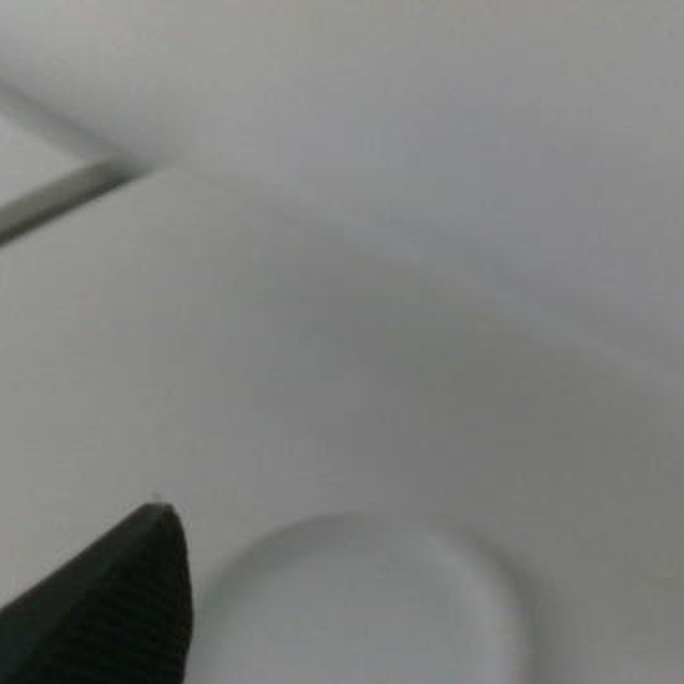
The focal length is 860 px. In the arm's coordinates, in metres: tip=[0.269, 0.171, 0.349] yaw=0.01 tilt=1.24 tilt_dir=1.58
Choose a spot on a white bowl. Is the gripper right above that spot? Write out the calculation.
White bowl: pixel (358, 599)
Spot straight below the gripper: below the picture
Offset right in the picture: about -0.029 m
Offset up in the picture: about 0.223 m
Picture right, in the arm's axes = (cos(yaw), sin(yaw)) = (cos(0.01), sin(0.01)) = (1.000, 0.010)
Picture up, in the arm's axes = (-sin(yaw), cos(yaw)) = (-0.010, 1.000)
Move = offset right * picture right + offset up * picture up = -0.029 * (1.000, 0.010) + 0.223 * (-0.010, 1.000) = (-0.031, 0.223) m
New position = tip + move = (0.269, 0.171) + (-0.031, 0.223) = (0.238, 0.394) m
Length of the move = sqrt((-0.031)^2 + 0.223^2) = 0.225 m
Lined up (within 0.02 m)? 0.225 >= 0.02, so no
